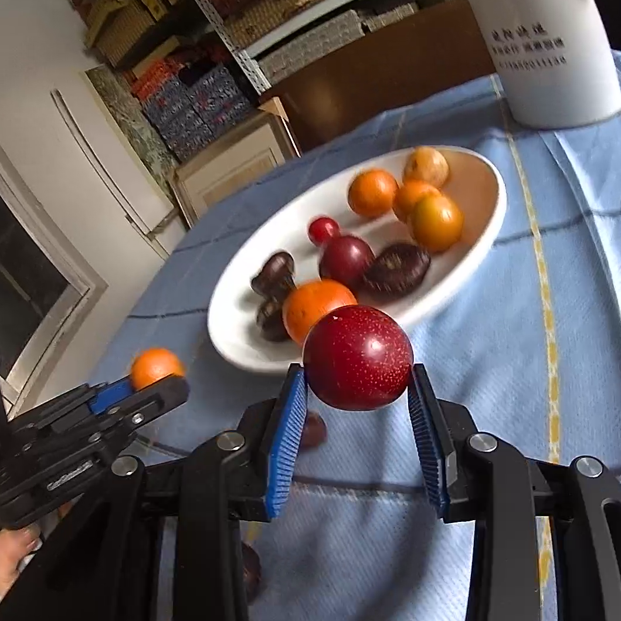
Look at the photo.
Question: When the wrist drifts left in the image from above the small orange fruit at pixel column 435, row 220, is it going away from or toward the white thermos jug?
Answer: Away from.

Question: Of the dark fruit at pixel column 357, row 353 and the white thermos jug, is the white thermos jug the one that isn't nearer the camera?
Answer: Yes.

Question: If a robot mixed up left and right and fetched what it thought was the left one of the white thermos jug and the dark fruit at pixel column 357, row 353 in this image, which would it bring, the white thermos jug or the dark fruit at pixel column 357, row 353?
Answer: The white thermos jug.

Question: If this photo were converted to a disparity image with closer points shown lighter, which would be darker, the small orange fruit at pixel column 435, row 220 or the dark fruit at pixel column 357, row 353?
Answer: The small orange fruit.

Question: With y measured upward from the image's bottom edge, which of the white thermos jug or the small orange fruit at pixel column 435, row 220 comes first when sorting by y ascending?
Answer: The small orange fruit.

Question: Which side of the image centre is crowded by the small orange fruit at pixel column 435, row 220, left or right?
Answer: Right.

